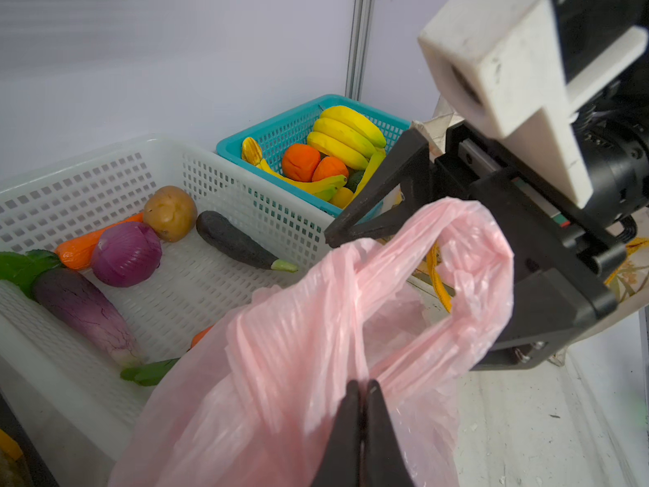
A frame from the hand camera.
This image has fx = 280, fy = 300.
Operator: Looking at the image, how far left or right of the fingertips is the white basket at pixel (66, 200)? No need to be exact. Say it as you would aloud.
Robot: Left by three hundred fifty-nine millimetres.
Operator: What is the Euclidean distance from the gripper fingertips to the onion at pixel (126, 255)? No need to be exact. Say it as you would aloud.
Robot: Three hundred fifty millimetres.
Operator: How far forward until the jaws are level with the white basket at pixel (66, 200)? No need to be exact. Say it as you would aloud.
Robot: Two hundred sixty-five millimetres.
